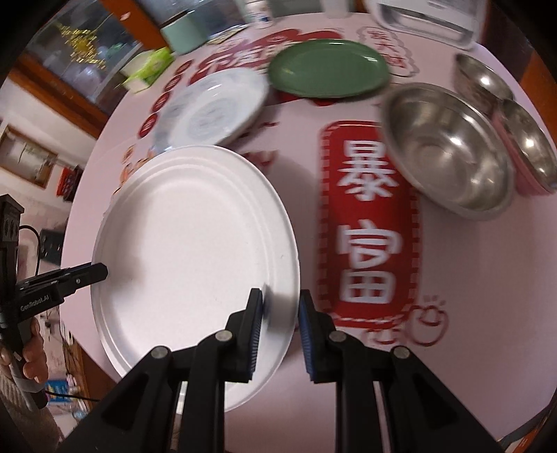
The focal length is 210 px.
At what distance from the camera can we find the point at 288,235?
0.392 feet

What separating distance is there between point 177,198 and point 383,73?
0.943 ft

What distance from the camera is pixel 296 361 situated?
0.548 ft

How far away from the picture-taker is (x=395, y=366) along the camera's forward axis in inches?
2.24

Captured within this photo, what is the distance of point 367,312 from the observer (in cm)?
16.2

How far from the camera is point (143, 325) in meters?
0.154

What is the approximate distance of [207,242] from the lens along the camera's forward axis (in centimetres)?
14.9

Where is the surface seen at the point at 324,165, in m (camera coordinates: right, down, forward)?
(0.046, -0.074, 0.200)

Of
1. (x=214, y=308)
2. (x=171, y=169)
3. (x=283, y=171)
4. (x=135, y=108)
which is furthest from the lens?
(x=135, y=108)

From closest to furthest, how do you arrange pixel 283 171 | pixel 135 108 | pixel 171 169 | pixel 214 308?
pixel 214 308, pixel 171 169, pixel 283 171, pixel 135 108

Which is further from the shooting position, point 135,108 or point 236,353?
point 135,108

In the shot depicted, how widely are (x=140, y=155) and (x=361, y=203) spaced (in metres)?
0.357

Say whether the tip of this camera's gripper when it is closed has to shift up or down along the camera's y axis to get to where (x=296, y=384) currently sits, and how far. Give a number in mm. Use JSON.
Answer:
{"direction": "down", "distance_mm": 96}

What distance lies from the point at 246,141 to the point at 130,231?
165 millimetres

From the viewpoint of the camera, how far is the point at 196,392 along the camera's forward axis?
0.152 ft

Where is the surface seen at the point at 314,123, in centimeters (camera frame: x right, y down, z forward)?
(4.0, -13.3, 21.5)

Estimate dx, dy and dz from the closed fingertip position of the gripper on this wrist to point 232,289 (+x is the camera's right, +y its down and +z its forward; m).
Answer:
(-0.032, -0.004, 0.008)

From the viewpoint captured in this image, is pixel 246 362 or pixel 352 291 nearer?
pixel 246 362

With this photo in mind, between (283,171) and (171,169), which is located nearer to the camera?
(171,169)

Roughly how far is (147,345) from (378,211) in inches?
9.68

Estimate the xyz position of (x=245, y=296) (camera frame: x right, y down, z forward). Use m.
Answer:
(-0.022, 0.037, 0.133)

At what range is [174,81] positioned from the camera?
0.342 metres

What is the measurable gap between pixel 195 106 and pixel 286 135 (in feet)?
0.569

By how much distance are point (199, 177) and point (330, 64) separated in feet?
0.854

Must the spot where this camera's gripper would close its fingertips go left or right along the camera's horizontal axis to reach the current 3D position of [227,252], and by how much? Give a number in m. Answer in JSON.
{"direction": "left", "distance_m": 0.036}

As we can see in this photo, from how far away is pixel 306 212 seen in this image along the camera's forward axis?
195 millimetres

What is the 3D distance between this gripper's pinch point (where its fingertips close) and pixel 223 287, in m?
0.041
